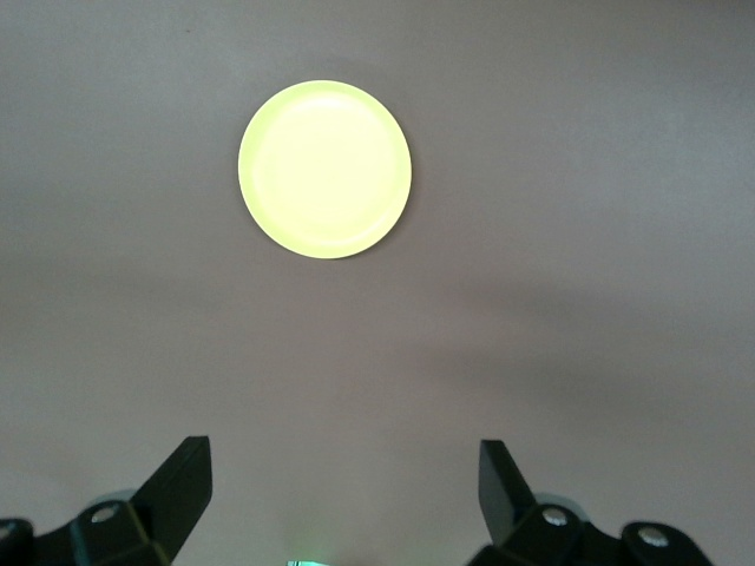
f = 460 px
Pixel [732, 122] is 0.000 m above the tabletop.
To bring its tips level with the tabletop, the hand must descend 0.367 m.
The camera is 0.509 m above the tabletop.
